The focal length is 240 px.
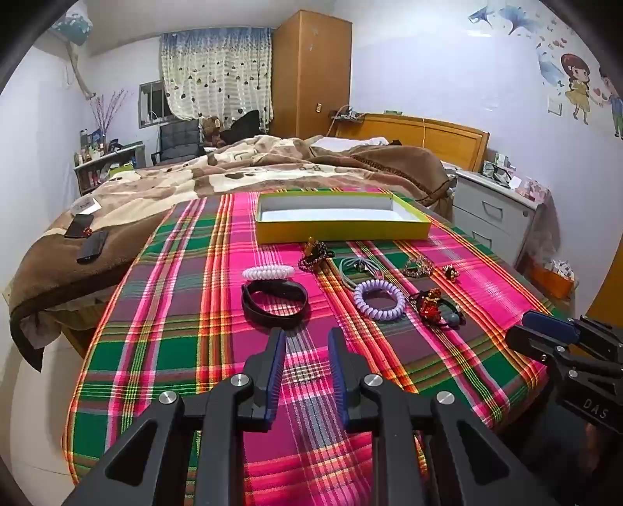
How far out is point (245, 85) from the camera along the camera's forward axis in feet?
6.676

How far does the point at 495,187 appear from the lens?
2.300ft

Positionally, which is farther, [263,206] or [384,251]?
[263,206]

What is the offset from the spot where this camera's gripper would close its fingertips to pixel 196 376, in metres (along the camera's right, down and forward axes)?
(-0.085, 0.045, 0.026)

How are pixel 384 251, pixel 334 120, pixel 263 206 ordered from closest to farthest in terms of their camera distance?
pixel 384 251, pixel 263 206, pixel 334 120

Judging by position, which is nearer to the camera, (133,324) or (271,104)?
(133,324)

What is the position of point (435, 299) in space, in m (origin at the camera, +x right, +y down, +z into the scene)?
(0.136, 0.030, 0.231)

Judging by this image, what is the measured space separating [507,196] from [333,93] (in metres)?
1.895

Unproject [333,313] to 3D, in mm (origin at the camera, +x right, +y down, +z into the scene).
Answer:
(23, 39, 224)

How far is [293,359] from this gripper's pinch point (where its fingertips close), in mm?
60

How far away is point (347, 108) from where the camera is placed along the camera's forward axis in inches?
72.08

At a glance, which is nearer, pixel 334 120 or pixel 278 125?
pixel 334 120

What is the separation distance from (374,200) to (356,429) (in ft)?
1.541

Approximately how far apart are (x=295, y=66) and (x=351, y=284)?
232.3 cm

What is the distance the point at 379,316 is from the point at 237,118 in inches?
112.39

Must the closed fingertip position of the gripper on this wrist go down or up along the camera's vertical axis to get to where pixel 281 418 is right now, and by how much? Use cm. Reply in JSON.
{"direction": "down", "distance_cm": 6.2}

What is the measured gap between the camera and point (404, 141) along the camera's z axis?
56.28 inches

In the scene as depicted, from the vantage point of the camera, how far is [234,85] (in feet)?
6.511

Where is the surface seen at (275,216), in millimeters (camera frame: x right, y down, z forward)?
(-60, -99, 420)

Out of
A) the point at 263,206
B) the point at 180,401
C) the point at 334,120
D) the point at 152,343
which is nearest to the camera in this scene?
the point at 180,401

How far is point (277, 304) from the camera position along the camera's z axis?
9.17 inches

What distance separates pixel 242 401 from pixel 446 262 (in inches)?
13.32

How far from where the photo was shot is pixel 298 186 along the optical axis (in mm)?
830

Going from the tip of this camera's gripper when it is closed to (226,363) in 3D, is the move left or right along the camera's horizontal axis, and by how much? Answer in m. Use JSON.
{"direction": "left", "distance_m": 0.064}

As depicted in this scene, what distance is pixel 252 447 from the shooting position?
0.385ft

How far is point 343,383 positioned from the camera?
80 millimetres

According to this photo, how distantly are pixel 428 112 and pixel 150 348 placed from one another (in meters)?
1.868
